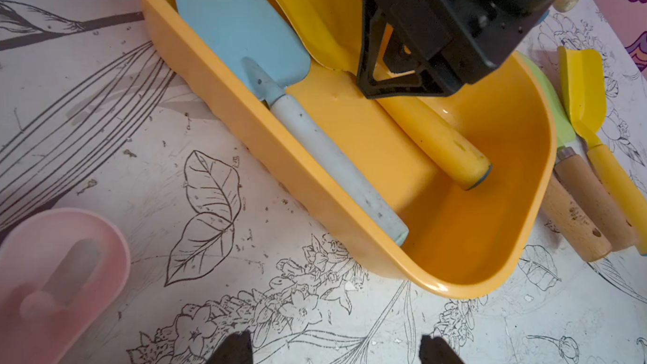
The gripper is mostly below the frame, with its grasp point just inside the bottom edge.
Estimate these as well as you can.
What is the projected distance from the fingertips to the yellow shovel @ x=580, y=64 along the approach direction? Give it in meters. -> 0.279
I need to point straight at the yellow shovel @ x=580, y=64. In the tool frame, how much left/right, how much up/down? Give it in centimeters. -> right by 25.3 and up by 3.5
